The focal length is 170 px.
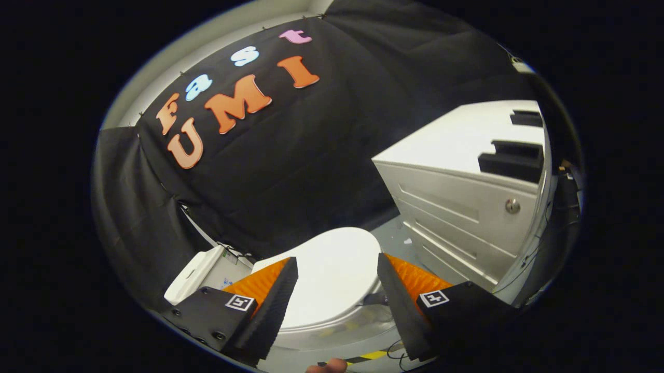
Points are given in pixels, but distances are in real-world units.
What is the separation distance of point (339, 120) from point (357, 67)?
15.05 inches

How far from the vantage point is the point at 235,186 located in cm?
77.6

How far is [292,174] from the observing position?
0.789 metres

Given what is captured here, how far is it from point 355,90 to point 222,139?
729 mm

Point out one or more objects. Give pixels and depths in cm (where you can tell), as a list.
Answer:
- round metal knob [512,206]
- white tank [194,277]
- white cabinet [456,207]
- black cloth wall [310,170]: 79.3 cm

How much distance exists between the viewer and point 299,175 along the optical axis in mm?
794

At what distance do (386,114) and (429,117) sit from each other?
0.257 m

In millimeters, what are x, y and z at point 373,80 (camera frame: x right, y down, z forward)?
(174, -657, 667)

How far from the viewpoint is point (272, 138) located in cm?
72.4

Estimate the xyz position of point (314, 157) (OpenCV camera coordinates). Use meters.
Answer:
(-0.113, -0.191, 0.773)

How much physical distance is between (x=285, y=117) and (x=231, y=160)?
0.370 metres

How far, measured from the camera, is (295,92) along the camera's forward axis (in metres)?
0.660

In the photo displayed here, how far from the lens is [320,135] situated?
74.0 cm

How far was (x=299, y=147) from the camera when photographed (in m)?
0.749

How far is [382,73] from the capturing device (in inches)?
25.80
